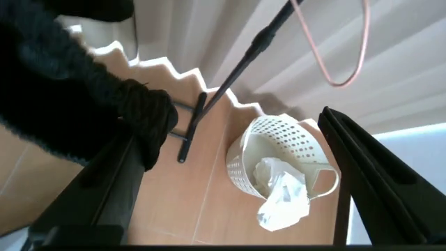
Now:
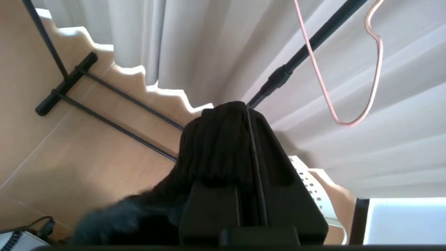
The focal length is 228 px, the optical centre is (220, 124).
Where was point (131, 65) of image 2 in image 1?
[105, 44]
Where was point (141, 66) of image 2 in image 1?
[116, 42]
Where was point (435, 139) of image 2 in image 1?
[413, 77]
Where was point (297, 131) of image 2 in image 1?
[283, 88]
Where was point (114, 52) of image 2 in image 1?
[83, 33]
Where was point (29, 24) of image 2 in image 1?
out of view
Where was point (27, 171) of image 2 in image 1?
[24, 169]
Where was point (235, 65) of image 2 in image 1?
[214, 29]
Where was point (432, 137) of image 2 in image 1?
[410, 76]
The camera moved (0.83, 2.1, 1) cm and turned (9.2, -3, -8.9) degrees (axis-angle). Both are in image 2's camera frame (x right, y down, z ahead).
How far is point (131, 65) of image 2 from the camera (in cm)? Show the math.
Same point in image 1: (105, 44)
Lens distortion: small
Without the rotation = (105, 44) rotated by (-9.2, 3, 8.9) degrees = (134, 70)
Parallax in y = 70 - 65 = 5 px, too small to triangulate
Depth ≈ 121.2 cm
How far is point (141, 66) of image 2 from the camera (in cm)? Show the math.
Same point in image 1: (116, 42)
Lens distortion: small
Without the rotation = (116, 42) rotated by (-9.2, 3, 8.9) degrees = (145, 70)
Parallax in x = 145 - 141 = 4 px, too small to triangulate
Depth ≈ 125.1 cm
